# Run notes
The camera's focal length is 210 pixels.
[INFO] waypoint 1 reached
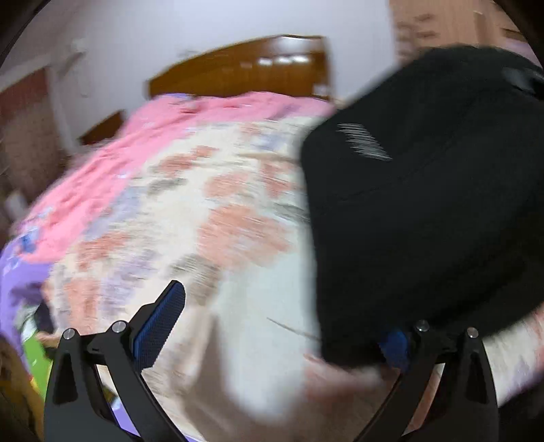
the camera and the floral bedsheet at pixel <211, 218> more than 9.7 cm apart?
yep
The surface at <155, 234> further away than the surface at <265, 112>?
nope
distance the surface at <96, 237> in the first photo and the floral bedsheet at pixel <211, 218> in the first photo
18.4 cm
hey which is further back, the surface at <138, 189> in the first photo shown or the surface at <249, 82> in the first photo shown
the surface at <249, 82> in the first photo shown
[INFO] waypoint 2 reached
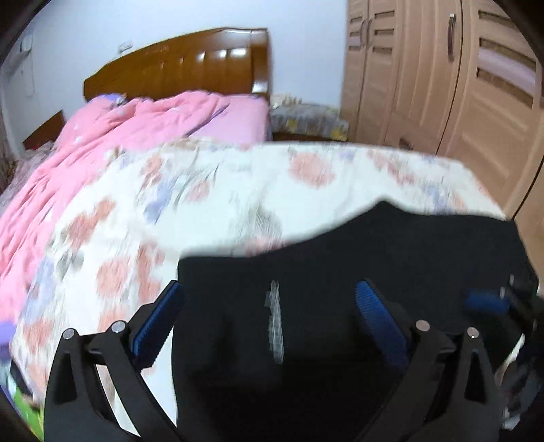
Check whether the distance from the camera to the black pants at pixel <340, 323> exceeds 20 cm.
nope
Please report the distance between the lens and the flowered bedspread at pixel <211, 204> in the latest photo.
30.7 cm
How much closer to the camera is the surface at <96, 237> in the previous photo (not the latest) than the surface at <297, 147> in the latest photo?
20.2 cm
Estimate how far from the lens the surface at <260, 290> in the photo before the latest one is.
14.5 cm
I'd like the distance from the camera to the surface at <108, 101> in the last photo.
101.1 cm
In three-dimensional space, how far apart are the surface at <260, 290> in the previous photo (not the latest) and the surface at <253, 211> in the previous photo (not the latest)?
9.1 cm
